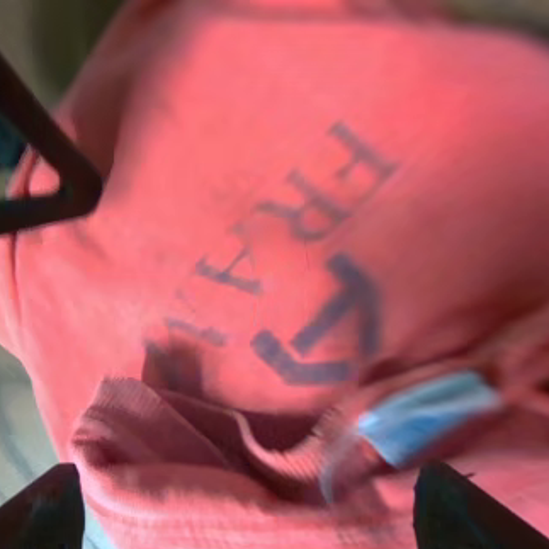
Q: how should the end effector move to reach the cloth near (410,206), relative to itself
(in cm)
A: Right: 5.4cm; up: 2.5cm; forward: 10.7cm
